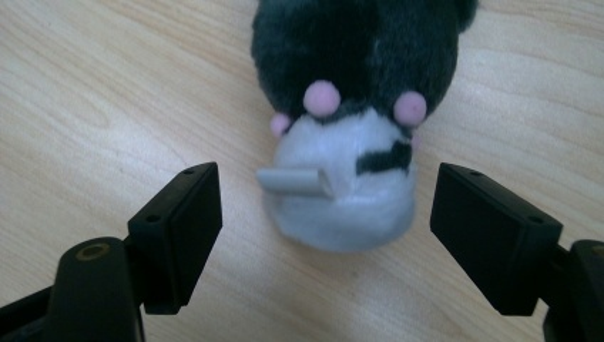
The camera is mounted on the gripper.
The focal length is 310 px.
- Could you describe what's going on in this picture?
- A plush toy with dark fur, a whitish-grey end and small pink pom-pom-like bumps lies on a light wood-grain surface. A small pale strip sticks out from its whitish part. Two black gripper fingers reach in from the left and right, on either side of the toy.
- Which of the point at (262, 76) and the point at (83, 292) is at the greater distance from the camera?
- The point at (262, 76)
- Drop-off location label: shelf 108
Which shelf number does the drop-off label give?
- The label gives shelf 108.
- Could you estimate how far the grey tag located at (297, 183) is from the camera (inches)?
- 3.2 in
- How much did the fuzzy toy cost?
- Can't tell from the photo.
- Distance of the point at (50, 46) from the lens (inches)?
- 5.6 in
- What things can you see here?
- I can see a dark and whitish plush toy with pink bumps, a pale strip on it, two black gripper fingers and a light wood-grain surface.
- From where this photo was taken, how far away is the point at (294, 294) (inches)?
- 5.7 in
